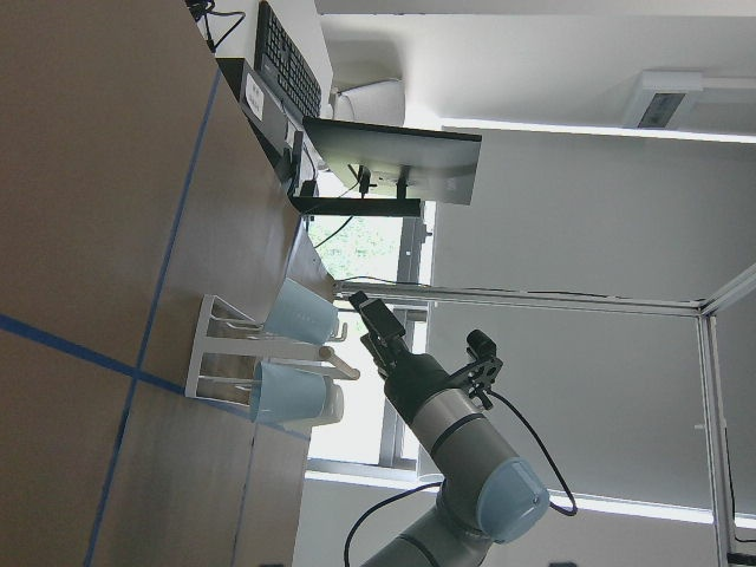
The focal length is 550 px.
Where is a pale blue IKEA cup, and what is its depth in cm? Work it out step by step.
Location: (297, 312)
Edges: (274, 303), (335, 331)
Size in pixels = sqrt((335 - 274)**2 + (331 - 303)**2) = 67 px
True size ~ 8.7 cm
Distance from the camera = focal length * true size / size in pixels = 550 * 8.7 / 67 = 71.4 cm
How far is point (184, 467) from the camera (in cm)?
68.8
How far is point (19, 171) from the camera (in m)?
0.400
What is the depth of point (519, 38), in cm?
222.3
